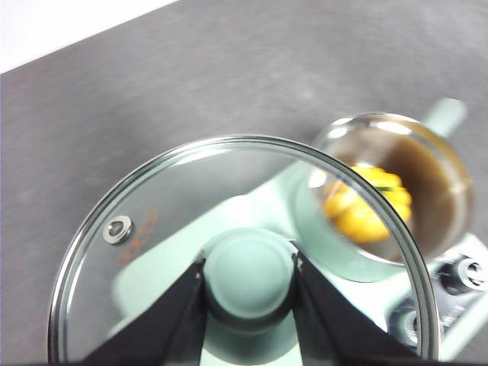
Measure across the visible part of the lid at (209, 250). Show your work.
Actual size ≈ 15.0 cm
Endpoints: (69, 250), (417, 250)
Size in the image = 417 - 69 = 348 px
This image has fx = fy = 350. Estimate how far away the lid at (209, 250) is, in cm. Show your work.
Distance = focal length · actual size / size in the image = 350 · 15.0 / 348 = 15.1 cm
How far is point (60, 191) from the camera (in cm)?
43.4
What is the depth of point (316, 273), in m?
0.103
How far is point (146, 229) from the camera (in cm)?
15.4
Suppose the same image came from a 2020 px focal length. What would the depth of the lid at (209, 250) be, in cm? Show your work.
Distance = focal length · actual size / size in the image = 2020 · 15.0 / 348 = 87.1 cm
